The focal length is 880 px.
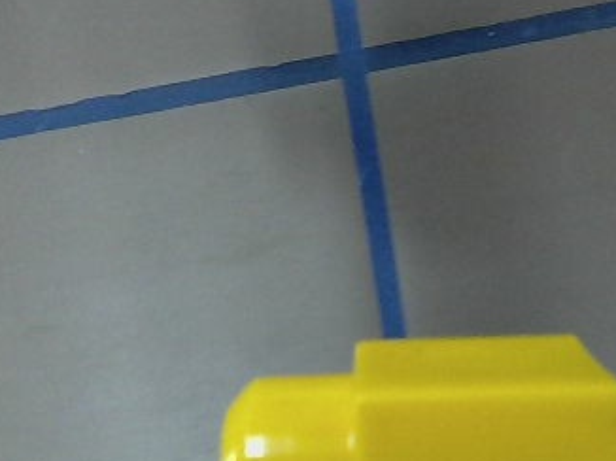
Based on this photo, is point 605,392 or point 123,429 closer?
point 605,392

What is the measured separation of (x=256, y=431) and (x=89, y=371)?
26.3 cm

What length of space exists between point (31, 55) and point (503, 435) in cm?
29.9

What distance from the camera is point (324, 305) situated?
370mm

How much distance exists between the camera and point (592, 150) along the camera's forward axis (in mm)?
360

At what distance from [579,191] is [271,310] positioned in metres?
0.139

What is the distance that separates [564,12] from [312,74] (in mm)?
107

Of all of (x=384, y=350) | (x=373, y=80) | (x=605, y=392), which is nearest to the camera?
(x=605, y=392)

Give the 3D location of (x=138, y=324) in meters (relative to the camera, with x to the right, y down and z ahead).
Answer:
(-0.071, 0.039, 0.374)

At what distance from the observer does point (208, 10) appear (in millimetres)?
359

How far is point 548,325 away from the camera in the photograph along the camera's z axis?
0.368 metres

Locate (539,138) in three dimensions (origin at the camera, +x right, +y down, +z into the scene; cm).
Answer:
(9.6, -3.8, 36.0)

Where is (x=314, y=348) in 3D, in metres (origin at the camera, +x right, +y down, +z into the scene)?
(0.003, 0.050, 0.372)

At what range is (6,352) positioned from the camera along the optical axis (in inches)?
14.84

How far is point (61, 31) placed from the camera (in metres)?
0.362

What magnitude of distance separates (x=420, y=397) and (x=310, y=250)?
25.0 cm

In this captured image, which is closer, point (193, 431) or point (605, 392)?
point (605, 392)

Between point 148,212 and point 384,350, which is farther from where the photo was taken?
point 148,212

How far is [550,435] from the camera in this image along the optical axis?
4.63 inches

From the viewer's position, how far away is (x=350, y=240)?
36.7 centimetres

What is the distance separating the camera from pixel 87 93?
0.364m

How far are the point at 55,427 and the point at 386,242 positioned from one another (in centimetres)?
16.1

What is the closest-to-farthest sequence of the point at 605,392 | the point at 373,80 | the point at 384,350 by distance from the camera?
the point at 605,392 → the point at 384,350 → the point at 373,80
